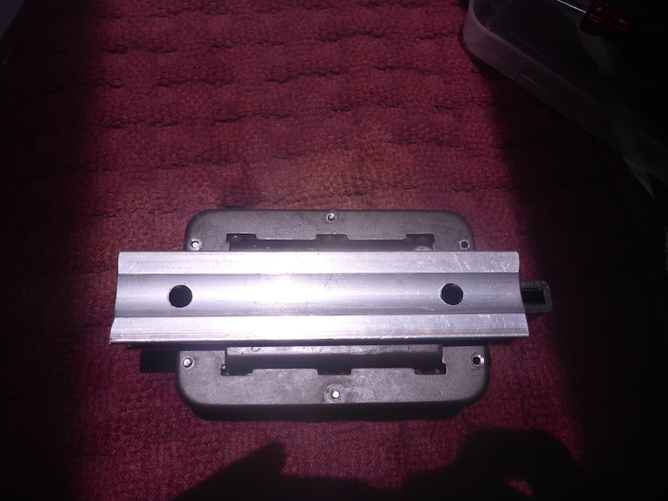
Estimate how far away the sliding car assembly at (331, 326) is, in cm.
28.4
